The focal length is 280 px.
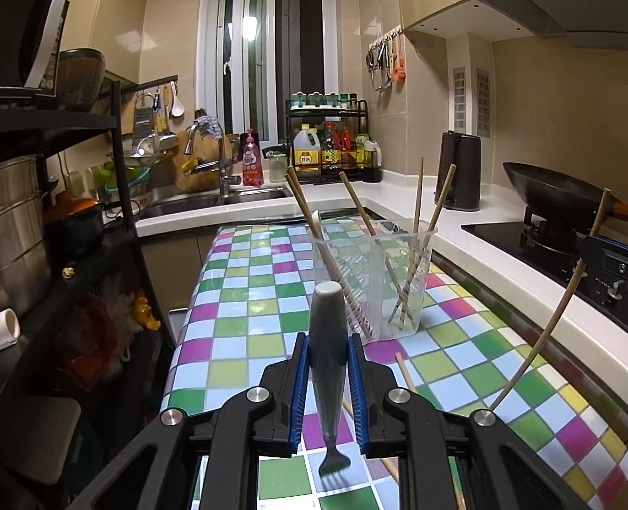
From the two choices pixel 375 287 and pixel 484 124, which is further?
pixel 484 124

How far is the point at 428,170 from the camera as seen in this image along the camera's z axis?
1077 millimetres

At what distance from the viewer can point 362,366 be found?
0.309ft

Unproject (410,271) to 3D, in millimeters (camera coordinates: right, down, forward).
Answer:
(117, 19, 328)

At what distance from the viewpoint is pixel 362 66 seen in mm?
1259

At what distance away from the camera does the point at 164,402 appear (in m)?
0.266

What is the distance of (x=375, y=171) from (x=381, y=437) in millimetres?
1283

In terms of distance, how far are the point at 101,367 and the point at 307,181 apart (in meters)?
1.090

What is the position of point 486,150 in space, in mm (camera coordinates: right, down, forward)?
(701, -442, 945)

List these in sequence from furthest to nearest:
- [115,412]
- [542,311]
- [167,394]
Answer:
1. [115,412]
2. [542,311]
3. [167,394]

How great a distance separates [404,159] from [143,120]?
126.9 centimetres

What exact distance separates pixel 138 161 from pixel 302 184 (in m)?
0.766

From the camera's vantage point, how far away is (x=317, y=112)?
48.45 inches

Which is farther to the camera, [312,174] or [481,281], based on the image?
[312,174]

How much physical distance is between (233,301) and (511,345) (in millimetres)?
442

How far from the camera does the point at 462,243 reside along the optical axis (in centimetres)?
52.7

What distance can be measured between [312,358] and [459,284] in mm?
458

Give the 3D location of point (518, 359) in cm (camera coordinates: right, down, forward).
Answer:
(27.0, 13.6, 28.1)

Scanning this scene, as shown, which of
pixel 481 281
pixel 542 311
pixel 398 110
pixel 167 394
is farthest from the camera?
pixel 398 110

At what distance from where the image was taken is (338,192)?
1.061 m

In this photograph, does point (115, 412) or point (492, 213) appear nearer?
point (115, 412)

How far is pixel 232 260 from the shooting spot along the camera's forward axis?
61.7 cm

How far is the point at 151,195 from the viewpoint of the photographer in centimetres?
124.4
